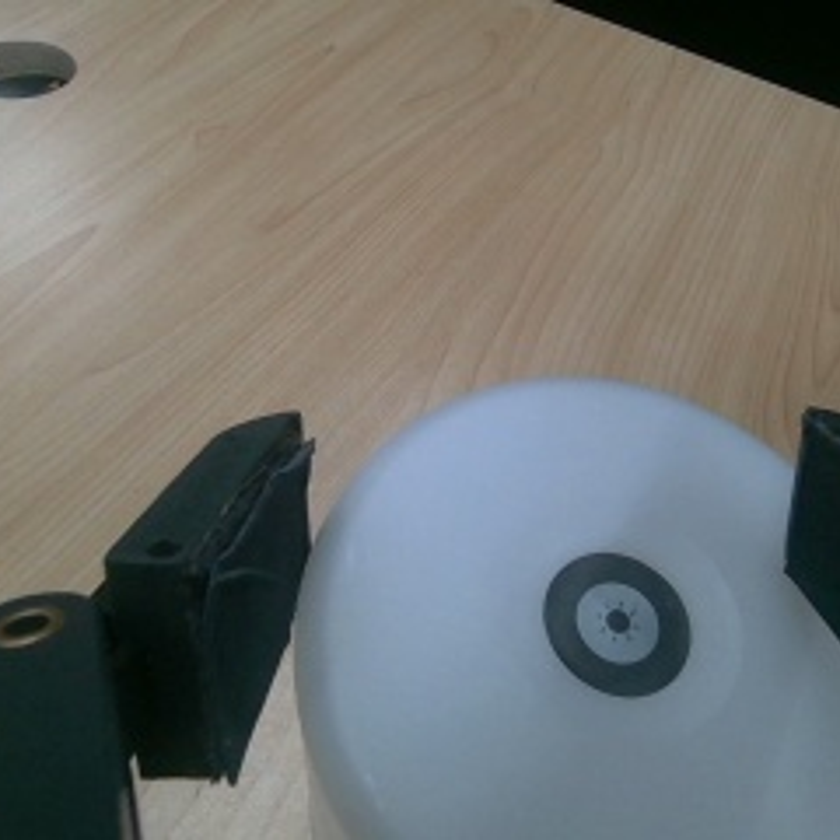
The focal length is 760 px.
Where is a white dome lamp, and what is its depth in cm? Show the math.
Position in the image: (579, 677)
Edges: (299, 610), (810, 610)
Span in the image = 810 - 299 = 511 px
Actual span ≈ 5.9 cm
Depth = focal length · actual span / span in the image = 760 · 5.9 / 511 = 8.8 cm
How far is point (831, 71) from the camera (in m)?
0.500
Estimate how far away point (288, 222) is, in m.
0.311
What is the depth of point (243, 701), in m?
0.075
